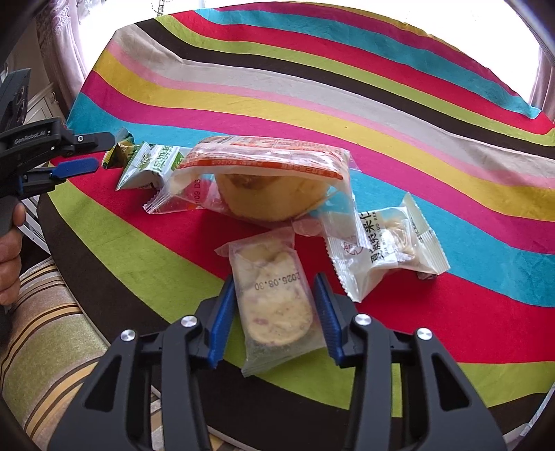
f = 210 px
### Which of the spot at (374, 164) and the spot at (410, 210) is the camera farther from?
The spot at (374, 164).

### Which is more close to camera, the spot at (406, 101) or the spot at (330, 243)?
The spot at (330, 243).

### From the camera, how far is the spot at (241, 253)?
11.7 centimeters.

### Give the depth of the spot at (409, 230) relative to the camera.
11.7 centimeters.

